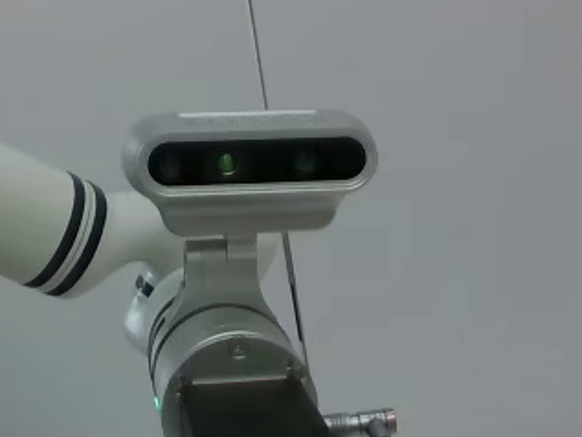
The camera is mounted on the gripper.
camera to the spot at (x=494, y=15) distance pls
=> 84.8 cm
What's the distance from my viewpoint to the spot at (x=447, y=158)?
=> 85.1 cm
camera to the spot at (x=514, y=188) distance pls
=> 85.7 cm
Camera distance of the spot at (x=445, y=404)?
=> 86.1 cm
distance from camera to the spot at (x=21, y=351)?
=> 82.5 cm
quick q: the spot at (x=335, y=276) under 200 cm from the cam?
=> yes
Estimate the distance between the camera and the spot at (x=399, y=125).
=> 84.7 cm
